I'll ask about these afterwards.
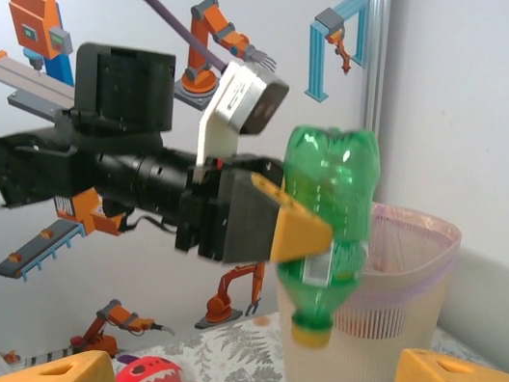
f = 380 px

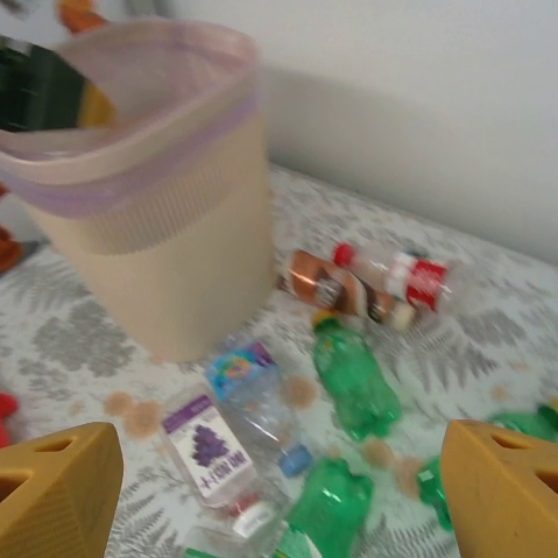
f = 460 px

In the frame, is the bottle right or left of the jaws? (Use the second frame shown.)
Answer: right
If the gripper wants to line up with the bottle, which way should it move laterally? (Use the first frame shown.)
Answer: right
